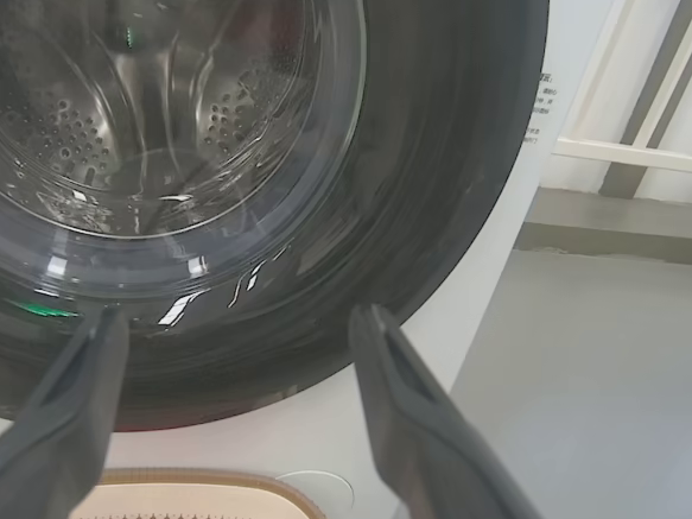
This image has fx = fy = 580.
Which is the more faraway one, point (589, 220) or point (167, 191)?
I'd go with point (589, 220).
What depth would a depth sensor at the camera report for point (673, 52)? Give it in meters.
Approximately 1.65 m.
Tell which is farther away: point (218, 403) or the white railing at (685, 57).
The white railing at (685, 57) is further away.
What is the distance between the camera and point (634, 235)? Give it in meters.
Around 1.62 m.
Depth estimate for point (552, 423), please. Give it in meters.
0.94 m.
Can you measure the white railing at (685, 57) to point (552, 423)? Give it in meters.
Straight line: 1.14 m.
